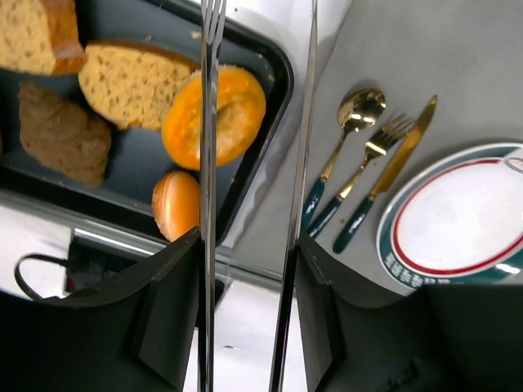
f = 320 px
Lateral shift needed to align the end effector with the spoon in millimetres? -> Right by 94 mm.
Along the gripper's axis, how far is the bread slice at (x=131, y=81) ahead of the jaws in millimetres? -> Approximately 166 mm.
Compute the distance between the fingertips and the plate at (x=451, y=228). Use millimetres. -> Approximately 310 mm.
In a straight line, how far is the donut at (x=242, y=104) from the fingertips in millimetres? -> Approximately 152 mm.
How far in front of the end effector tip, along its axis, is the spoon in millimetres? -> Approximately 163 mm.
Lateral offset, tool tip to the bread slice at (x=131, y=81) in millimetres? -> Left by 105 mm.
